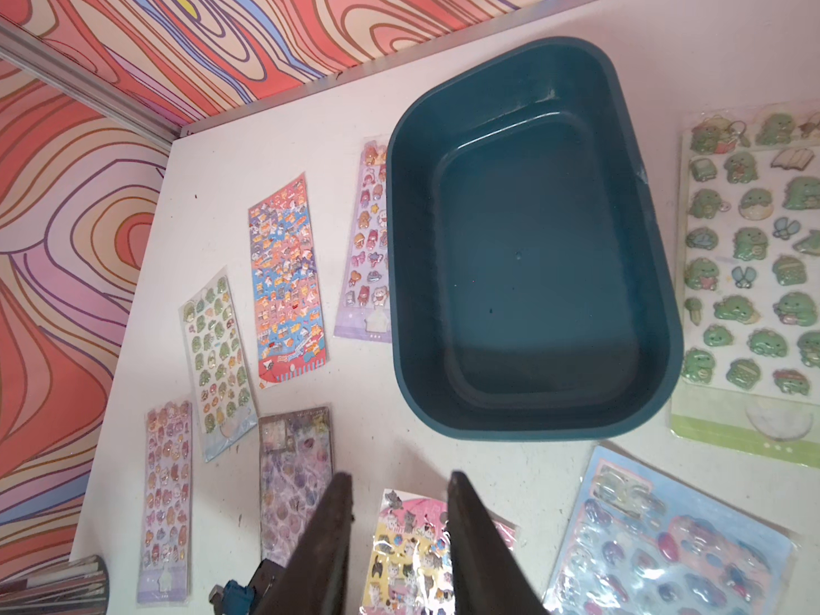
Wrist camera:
how far the storage box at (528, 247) from gripper fingers
In millimetres, please. 245
how much left or right till im lined up with the green dinosaur sheet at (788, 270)
In millimetres, please. Positive means right. 232
How far forward is the green dinosaur sheet, measured from the fingertips along where the gripper points, in millimetres? 141
